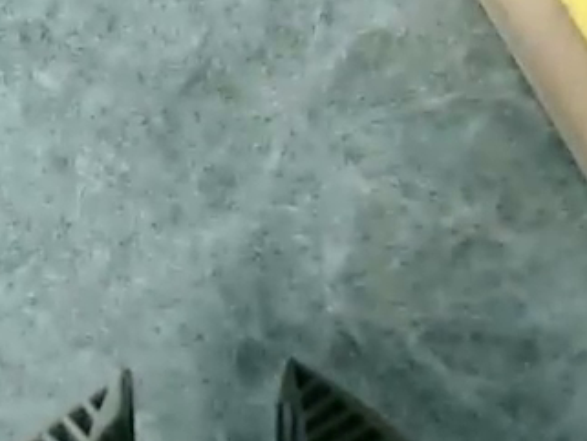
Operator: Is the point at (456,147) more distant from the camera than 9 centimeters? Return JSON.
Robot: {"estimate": true}
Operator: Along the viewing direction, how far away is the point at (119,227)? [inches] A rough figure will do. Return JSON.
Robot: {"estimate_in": 7}
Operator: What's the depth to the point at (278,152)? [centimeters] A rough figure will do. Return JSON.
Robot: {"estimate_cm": 17}
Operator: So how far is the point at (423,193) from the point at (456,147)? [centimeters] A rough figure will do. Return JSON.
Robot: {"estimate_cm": 1}
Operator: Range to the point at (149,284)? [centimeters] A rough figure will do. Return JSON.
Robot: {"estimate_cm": 17}
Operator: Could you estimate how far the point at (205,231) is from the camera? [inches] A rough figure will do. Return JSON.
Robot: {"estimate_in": 7}
